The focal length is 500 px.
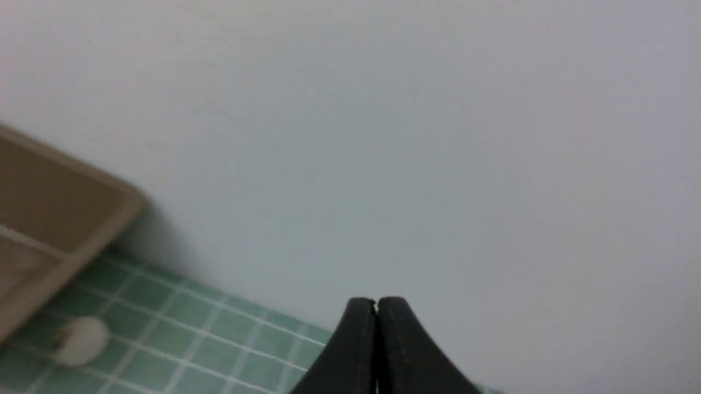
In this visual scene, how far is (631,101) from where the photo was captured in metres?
0.37

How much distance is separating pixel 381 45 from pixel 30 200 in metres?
0.40

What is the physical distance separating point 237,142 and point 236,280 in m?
0.17

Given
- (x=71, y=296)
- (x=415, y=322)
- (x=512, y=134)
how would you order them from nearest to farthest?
(x=415, y=322), (x=512, y=134), (x=71, y=296)

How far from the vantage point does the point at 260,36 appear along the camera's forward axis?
0.39m

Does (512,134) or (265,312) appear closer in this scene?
(512,134)

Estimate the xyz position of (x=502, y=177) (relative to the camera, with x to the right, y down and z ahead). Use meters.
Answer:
(0.121, -0.024, 0.425)

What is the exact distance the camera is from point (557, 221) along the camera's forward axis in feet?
1.45

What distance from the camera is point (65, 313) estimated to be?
45.7 centimetres

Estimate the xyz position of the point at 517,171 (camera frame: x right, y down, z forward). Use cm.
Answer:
(13.1, -2.9, 41.8)

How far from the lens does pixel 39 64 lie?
0.45 metres

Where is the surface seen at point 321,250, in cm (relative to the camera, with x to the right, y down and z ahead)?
(-4.1, 4.6, 51.5)

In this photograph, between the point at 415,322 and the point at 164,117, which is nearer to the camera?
the point at 415,322

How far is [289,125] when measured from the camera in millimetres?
433

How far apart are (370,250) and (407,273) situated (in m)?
0.04

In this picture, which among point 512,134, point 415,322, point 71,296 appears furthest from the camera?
point 71,296

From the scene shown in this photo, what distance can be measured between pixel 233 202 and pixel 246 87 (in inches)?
5.11

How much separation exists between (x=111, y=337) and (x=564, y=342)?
448 millimetres

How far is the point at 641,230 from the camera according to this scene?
432 millimetres

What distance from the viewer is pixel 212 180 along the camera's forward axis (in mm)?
487

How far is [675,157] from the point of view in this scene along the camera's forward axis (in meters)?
0.39

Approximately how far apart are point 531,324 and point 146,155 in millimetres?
424

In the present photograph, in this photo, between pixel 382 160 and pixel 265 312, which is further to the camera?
pixel 265 312
